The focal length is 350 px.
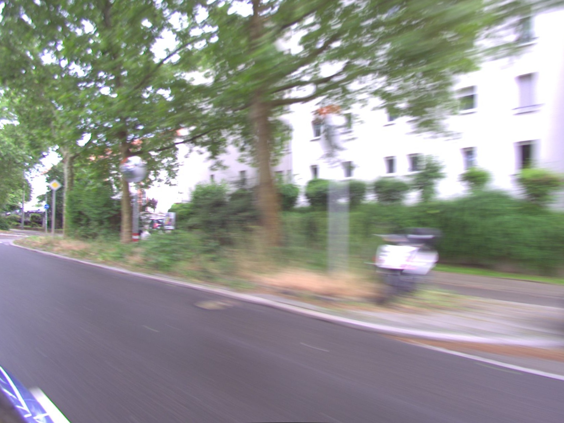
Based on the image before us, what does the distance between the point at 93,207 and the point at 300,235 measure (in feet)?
35.3

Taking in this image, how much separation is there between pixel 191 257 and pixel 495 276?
8.31 metres

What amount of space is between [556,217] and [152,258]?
10.9m

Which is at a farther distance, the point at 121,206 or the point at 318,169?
the point at 318,169

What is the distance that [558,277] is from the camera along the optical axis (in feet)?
30.0

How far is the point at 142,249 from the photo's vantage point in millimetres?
10911

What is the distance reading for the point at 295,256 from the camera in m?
7.93

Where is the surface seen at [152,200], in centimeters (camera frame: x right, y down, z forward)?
(-571, -49, 1561)

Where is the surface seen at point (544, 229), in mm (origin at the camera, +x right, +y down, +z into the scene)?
(7117, 469, 9370)

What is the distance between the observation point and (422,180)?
44.3 ft

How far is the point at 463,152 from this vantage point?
51.6 ft

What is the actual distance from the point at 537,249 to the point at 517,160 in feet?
21.2

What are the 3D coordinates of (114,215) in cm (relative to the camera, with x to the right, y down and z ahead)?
(-720, 16, 1528)

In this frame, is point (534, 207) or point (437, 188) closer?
point (534, 207)

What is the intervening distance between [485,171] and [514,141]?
2976 mm

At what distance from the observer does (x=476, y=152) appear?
15.3 meters

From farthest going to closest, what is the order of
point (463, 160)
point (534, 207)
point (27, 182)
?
point (27, 182)
point (463, 160)
point (534, 207)

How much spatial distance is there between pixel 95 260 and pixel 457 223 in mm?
11836

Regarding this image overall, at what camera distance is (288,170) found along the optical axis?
23.3 meters

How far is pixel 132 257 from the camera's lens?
10.8 meters

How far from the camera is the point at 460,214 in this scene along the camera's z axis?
11060 mm

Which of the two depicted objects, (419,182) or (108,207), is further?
(108,207)

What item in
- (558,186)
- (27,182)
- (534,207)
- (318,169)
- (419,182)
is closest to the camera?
(558,186)
